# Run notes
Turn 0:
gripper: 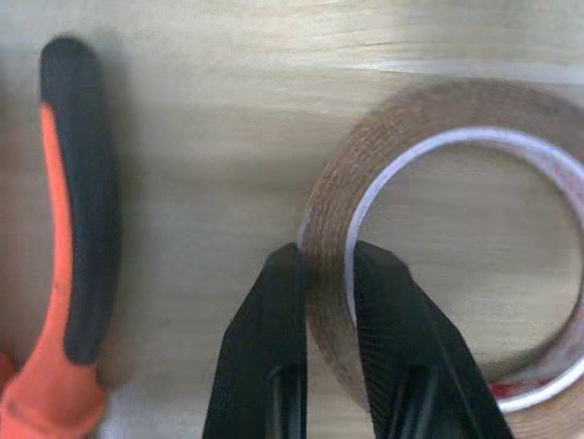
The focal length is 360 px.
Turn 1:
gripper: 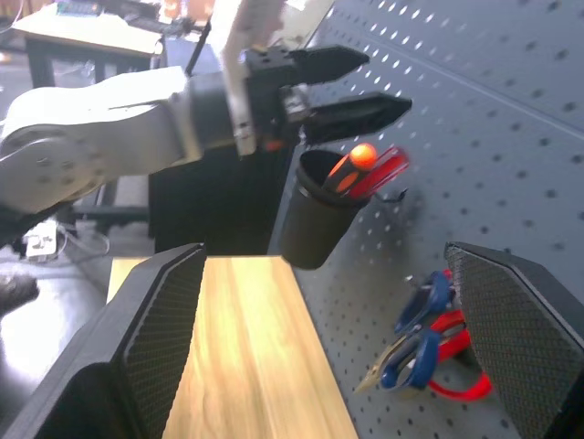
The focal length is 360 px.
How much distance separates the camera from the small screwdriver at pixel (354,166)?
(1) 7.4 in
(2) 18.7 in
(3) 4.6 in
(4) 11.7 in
(4)
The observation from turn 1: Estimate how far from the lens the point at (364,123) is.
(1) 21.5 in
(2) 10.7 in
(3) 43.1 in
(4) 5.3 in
(2)
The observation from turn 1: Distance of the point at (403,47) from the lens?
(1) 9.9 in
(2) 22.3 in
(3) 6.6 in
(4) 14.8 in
(4)
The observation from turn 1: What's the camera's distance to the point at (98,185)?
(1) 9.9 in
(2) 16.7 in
(1)
